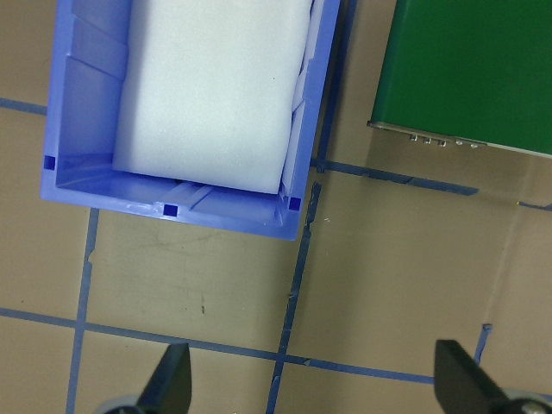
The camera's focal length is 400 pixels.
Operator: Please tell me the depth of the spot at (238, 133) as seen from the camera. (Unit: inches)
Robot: 15.9 in
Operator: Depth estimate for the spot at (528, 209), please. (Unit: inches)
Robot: 18.0 in
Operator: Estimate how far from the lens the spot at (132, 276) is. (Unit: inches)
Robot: 18.2 in
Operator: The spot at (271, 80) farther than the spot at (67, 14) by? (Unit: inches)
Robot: 4.4 in
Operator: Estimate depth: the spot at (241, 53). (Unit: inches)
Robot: 15.5 in
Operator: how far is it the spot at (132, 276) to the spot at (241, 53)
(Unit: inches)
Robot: 10.9 in
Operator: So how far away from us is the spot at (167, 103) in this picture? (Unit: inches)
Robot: 15.7 in
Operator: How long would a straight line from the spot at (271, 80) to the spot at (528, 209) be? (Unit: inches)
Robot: 12.8 in
